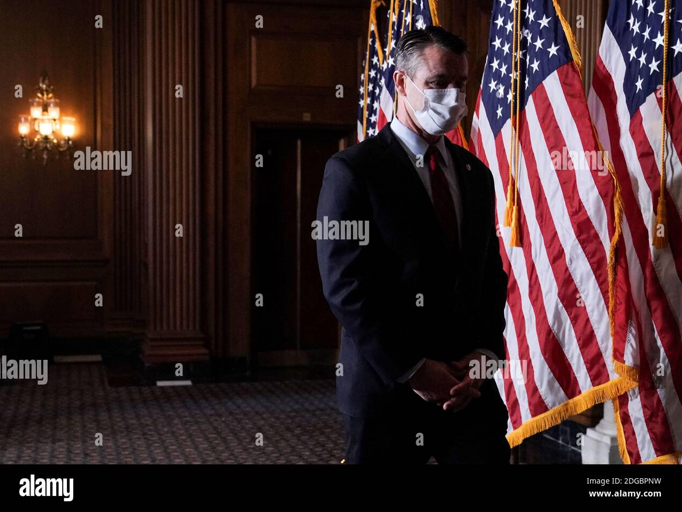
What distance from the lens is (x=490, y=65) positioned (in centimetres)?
439

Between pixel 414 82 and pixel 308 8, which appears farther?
pixel 308 8

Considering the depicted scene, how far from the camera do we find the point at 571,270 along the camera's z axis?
371 centimetres

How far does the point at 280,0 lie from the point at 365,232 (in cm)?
659

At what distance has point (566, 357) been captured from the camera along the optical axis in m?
3.76

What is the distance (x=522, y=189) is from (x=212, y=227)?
449 centimetres

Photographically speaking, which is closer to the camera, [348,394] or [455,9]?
[348,394]

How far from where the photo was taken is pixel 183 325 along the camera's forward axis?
7877mm

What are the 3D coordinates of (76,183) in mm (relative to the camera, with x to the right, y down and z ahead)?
(-2944, -808, 9200)

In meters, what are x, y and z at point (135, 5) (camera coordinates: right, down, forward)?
(-2.27, -2.77, 9.14)

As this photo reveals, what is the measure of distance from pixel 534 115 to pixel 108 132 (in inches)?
251

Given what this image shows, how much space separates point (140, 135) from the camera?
9256 mm

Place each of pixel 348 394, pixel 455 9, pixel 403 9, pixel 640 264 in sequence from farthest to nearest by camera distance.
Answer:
1. pixel 455 9
2. pixel 403 9
3. pixel 640 264
4. pixel 348 394

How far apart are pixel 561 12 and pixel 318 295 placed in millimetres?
5018

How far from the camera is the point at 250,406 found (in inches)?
260

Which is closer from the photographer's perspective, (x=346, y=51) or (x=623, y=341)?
(x=623, y=341)

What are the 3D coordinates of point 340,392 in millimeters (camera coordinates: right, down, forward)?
(-1, 352, 2133)

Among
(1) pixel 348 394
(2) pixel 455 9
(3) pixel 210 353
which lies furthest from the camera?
(3) pixel 210 353

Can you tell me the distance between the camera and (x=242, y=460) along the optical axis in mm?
4894

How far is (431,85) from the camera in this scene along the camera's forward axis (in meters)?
2.09

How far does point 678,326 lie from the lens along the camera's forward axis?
10.6 feet

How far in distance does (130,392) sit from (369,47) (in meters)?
3.57
